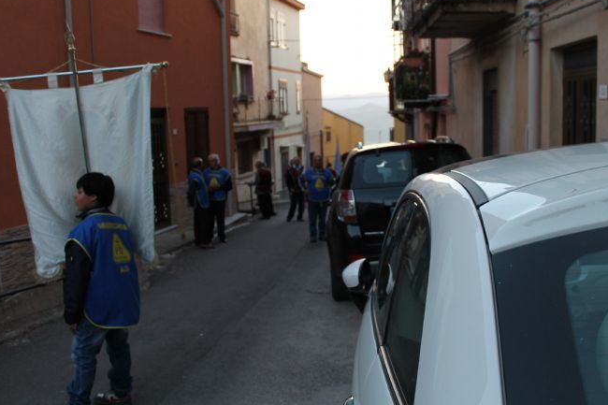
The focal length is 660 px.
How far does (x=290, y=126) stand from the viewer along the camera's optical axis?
34768 mm

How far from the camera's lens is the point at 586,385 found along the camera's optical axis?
128 cm

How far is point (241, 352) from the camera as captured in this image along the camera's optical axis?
233 inches

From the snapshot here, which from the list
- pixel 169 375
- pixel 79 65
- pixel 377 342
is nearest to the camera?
pixel 377 342

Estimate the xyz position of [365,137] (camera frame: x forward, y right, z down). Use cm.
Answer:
(6864, 640, -674)

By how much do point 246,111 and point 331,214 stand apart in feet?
64.0

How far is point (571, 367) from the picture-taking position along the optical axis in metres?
1.29

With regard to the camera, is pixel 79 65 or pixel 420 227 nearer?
pixel 420 227

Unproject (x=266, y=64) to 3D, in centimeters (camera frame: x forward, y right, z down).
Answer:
(2895, -166, -609)

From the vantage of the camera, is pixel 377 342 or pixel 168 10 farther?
pixel 168 10

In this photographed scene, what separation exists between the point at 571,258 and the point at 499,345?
24 cm

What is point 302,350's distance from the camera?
5.91 metres

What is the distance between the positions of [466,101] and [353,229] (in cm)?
929

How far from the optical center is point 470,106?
1484 centimetres

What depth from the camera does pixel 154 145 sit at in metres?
13.1

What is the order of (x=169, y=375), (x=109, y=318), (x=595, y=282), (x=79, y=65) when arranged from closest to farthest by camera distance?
(x=595, y=282), (x=109, y=318), (x=169, y=375), (x=79, y=65)

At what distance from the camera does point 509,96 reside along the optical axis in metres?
11.5

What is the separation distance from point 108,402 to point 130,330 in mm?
2099

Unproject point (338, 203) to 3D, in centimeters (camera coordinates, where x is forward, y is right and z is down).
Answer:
(713, 37, 1)

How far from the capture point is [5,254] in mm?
8258

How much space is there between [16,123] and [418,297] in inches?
186

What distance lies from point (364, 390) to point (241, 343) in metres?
4.13
